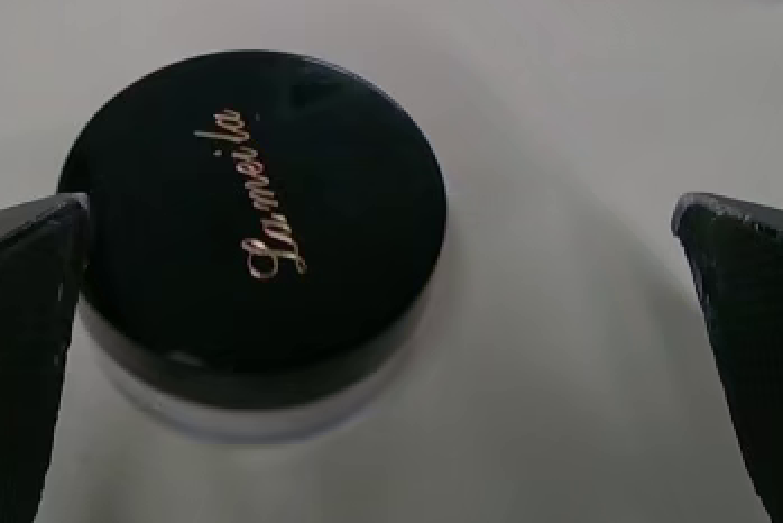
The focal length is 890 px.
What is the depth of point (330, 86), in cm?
12.2
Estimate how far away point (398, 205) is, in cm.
11.3
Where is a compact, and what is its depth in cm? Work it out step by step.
Location: (268, 196)
Edges: (227, 53), (297, 435)
Span in pixels = sqrt((297 - 227)**2 + (435 - 53)**2) = 388 px
Real span ~ 5.3 cm
Distance = focal length * real span / span in pixels = 890 * 5.3 / 388 = 12.2 cm
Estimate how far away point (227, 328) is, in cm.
10.1
